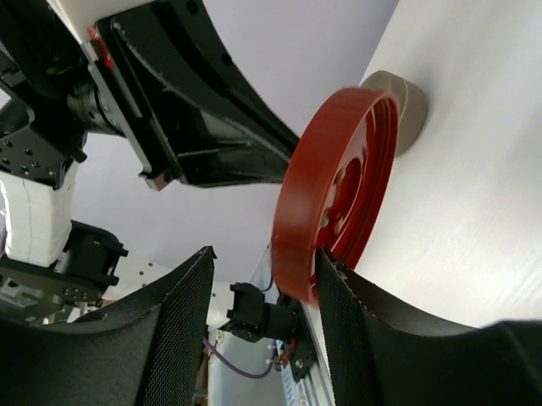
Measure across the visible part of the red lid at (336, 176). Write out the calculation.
Physical size ≈ 10.1 cm
Endpoints: (298, 298), (365, 89)
Apparent size = sqrt((365 - 298)^2 + (298 - 89)^2) = 219 px
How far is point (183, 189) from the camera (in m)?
0.801
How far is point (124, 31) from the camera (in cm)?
15.7
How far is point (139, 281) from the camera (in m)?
0.484
